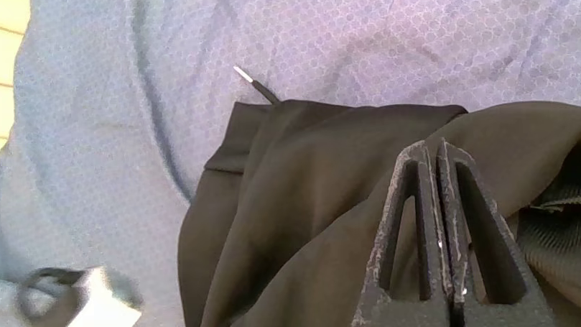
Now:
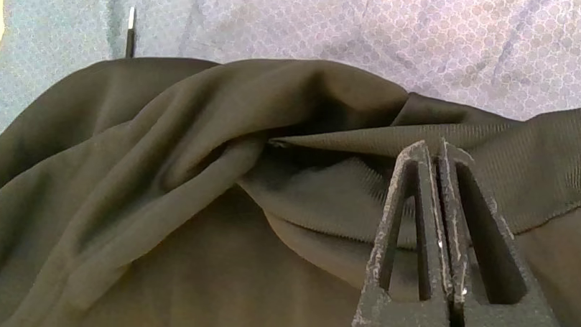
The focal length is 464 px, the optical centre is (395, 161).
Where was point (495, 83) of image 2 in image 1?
[522, 77]
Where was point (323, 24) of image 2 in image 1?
[349, 15]
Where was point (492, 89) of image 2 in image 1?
[519, 84]
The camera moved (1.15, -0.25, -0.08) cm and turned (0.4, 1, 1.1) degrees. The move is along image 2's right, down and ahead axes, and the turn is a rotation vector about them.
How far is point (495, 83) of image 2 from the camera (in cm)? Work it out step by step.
Same point in image 1: (522, 77)
Lens distortion: small
Without the rotation = (522, 77) rotated by (-0.4, -1, -1.1) degrees = (512, 78)
Shift in x = 512 - 495 = 17 px
Pixels from centre = 512 - 395 = 117 px
Depth = (focal length · move right - pixels from centre · move ahead) / shift = (464 · 1.15 - 117 · (-0.08)) / 17 = (533.6 - (-9.36)) / 17 = 542.96 / 17 = 31.9 cm
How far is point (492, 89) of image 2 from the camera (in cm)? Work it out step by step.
Same point in image 1: (519, 84)
Lens distortion: small
Without the rotation = (519, 84) rotated by (-0.4, -1, -1.1) degrees = (509, 85)
Shift in x = 509 - 492 = 17 px
Pixels from centre = 509 - 395 = 114 px
Depth = (focal length · move right - pixels from centre · move ahead) / shift = (464 · 1.15 - 114 · (-0.08)) / 17 = (533.6 - (-9.12)) / 17 = 542.72 / 17 = 31.9 cm
